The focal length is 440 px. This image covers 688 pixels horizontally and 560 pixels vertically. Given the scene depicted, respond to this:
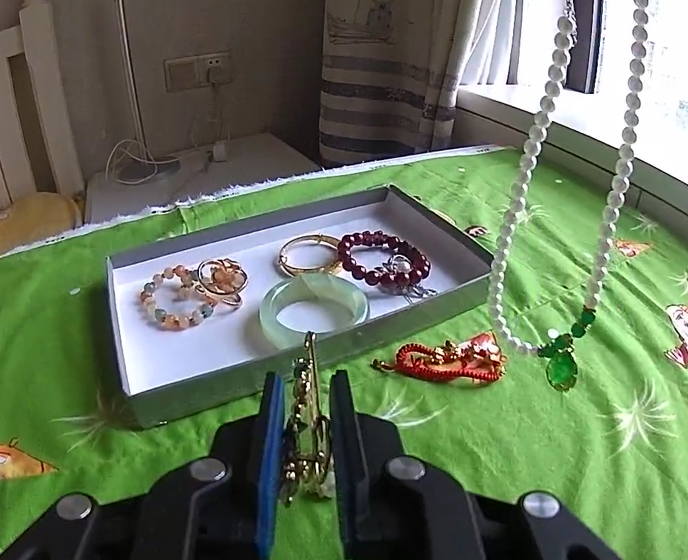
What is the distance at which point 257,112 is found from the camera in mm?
1123

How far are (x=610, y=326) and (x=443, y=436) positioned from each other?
18.7 centimetres

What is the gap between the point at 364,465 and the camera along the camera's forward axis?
0.261 feet

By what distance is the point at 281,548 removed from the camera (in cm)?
18.7

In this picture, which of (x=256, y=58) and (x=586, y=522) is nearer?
(x=586, y=522)

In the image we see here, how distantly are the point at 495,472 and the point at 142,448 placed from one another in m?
0.206

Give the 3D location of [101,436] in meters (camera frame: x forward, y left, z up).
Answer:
(0.228, 0.148, -0.098)

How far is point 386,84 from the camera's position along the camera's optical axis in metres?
0.883

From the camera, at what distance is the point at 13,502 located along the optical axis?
177 mm

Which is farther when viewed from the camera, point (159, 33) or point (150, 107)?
point (150, 107)

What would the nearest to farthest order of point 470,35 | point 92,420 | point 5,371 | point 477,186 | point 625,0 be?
1. point 92,420
2. point 5,371
3. point 477,186
4. point 470,35
5. point 625,0

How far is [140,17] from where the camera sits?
2.735ft

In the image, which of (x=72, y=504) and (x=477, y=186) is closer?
(x=72, y=504)

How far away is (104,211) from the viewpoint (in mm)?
791

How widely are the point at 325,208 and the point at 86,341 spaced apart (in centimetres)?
25.2

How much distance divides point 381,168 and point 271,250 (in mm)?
240

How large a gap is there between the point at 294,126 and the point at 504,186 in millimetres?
811

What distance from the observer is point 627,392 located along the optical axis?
0.866ft

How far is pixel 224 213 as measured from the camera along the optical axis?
1.486ft

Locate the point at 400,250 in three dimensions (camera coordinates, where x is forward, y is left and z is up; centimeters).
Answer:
(39.1, -5.1, 2.6)

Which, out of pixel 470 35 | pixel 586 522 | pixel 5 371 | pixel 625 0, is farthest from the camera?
pixel 625 0

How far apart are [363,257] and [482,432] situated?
0.643ft

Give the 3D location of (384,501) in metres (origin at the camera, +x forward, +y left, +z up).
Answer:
(0.072, -0.008, -0.040)
